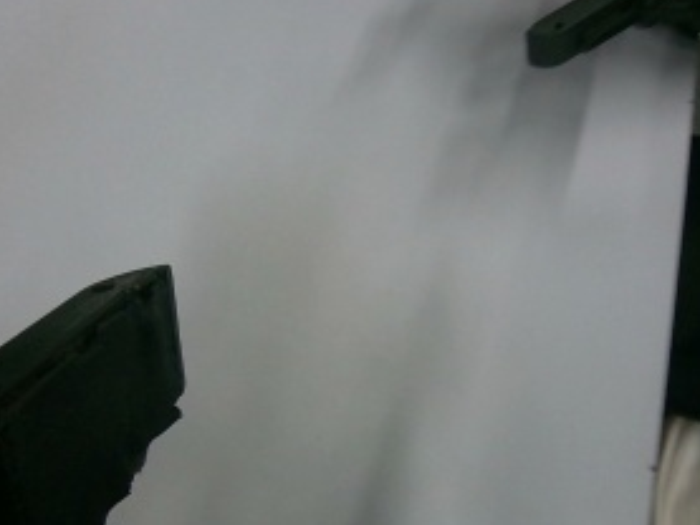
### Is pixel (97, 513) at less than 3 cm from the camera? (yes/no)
No

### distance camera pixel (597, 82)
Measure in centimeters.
The camera is 29.8 cm from pixel (597, 82).

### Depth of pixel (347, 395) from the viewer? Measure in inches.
9.4 in, roughly.

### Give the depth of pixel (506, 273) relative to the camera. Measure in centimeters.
Its depth is about 25.7 cm.

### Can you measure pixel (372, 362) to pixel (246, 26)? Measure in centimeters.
Somewhere around 21.0 cm.

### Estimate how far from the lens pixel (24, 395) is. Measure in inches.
It's about 2.4 in away.

